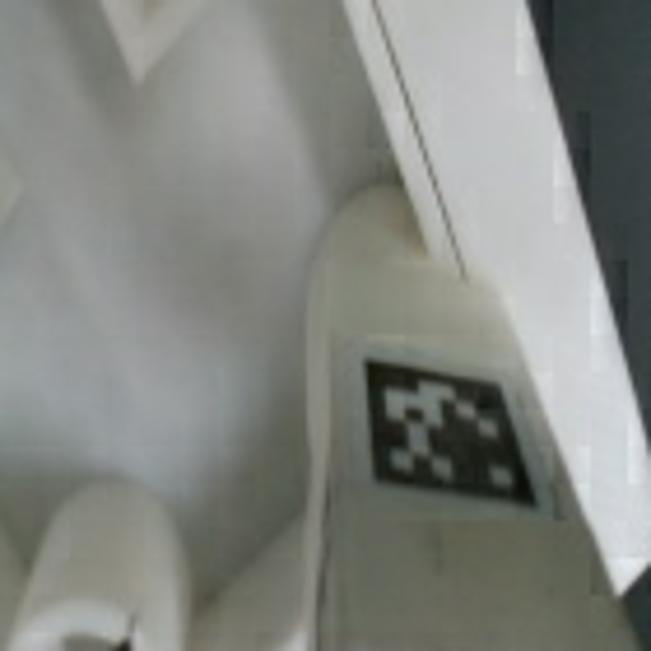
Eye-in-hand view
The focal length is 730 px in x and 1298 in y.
Operator: Find how much deeper the spot at 606,225 is than the spot at 532,86 in this image. (in cm)
Robot: 3.8 centimetres
Operator: What depth would a depth sensor at the camera report for the spot at 397,86? (in cm)
Robot: 12.0 centimetres
Operator: The spot at 332,574 is how far from the camera? (in cm)
Robot: 7.9 centimetres
Operator: So how far is the spot at 606,225 from the spot at 388,462? (in cm)
Robot: 9.1 centimetres
Operator: Depth estimate for the spot at 304,425, please. (in cm)
Robot: 16.2 centimetres
Operator: Find the difference in distance from the camera, the spot at 588,123 versus the spot at 388,462. (in cm)
Robot: 6.4 centimetres
